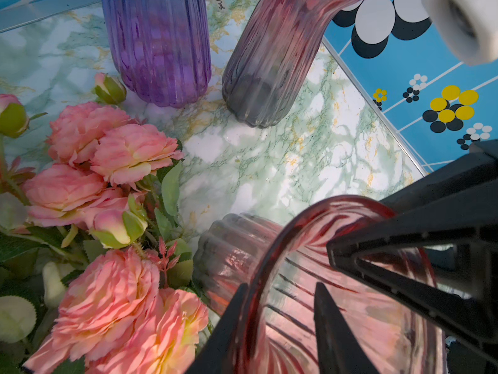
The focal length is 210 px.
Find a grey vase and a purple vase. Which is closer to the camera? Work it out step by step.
Grey vase: pixel (269, 70), depth ≈ 23.1 cm
Purple vase: pixel (158, 52), depth ≈ 20.6 cm
Comparison: 20.6 < 23.1
Answer: purple vase
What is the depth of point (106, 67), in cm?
26.1
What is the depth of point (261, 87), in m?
0.246
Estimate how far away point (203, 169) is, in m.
0.280
